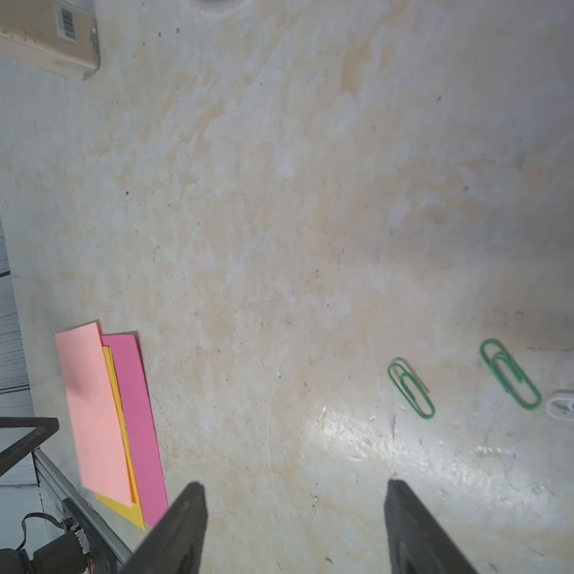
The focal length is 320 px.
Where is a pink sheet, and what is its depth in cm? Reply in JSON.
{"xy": [88, 385], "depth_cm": 41.9}
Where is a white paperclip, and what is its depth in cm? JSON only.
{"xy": [566, 407], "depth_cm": 11.5}
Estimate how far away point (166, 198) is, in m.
0.251
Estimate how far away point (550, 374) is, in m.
0.116
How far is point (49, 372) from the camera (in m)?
0.529
